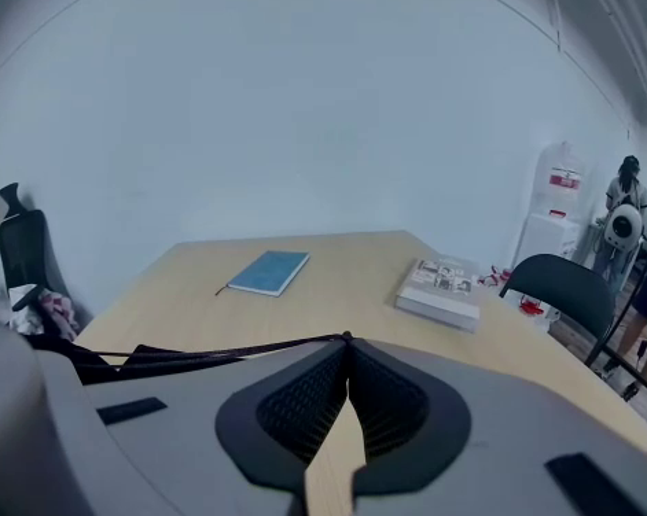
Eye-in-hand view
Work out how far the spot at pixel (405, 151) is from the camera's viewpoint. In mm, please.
Somewhere near 759 mm.
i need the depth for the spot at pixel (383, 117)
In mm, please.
Estimated at 689 mm.
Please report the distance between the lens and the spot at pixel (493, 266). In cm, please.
Depth: 106.7 cm.
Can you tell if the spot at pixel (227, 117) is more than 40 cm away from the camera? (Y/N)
Y.
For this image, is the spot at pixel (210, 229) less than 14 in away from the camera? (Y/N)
N.
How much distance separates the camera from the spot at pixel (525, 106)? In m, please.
Close to 0.659 m.
